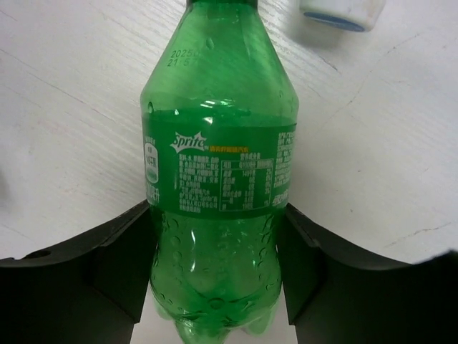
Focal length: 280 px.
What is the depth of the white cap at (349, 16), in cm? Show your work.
Real size ≈ 2.6 cm
Edges: (305, 16), (378, 16)
Apparent size = 378 − 305 = 73 px
Depth = focal length × real size / apparent size = 280 × 2.6 / 73 = 10.0 cm
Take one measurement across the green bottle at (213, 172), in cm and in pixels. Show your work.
Real size ≈ 6.1 cm
Edges: (145, 172), (290, 172)
Apparent size = 290 − 145 = 145 px
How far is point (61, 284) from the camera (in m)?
0.062
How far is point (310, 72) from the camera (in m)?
0.136
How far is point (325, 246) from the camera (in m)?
0.084
